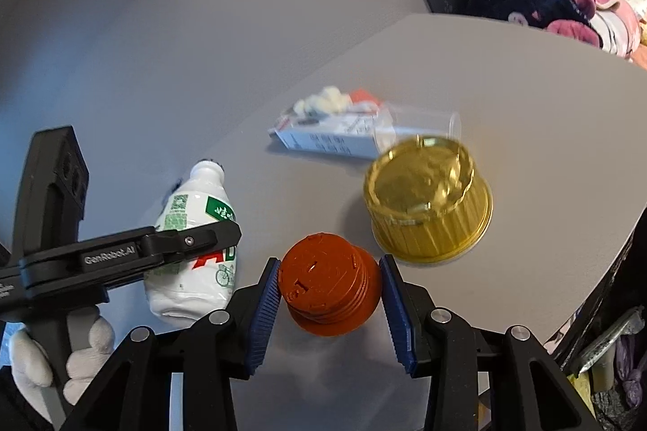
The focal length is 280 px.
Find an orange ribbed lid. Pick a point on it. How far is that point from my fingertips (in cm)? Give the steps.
Where the fingertips would meet: pixel (334, 272), depth ≈ 12.9 cm
Orange ribbed lid: pixel (330, 289), depth ≈ 9.4 cm
Ahead = object depth - fingertip depth = 9.4 - 12.9 = -3.5 cm
Right of the fingertips ≈ -0.2 cm
Down from the fingertips ≈ -0.4 cm
Straight-line distance = sqrt(ahead^2 + right^2 + down^2) = sqrt((-3.5)^2 + (-0.2)^2 + (-0.4)^2) = 3.5 cm
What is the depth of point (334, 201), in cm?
21.6
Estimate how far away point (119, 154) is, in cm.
39.8
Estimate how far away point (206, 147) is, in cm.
46.4
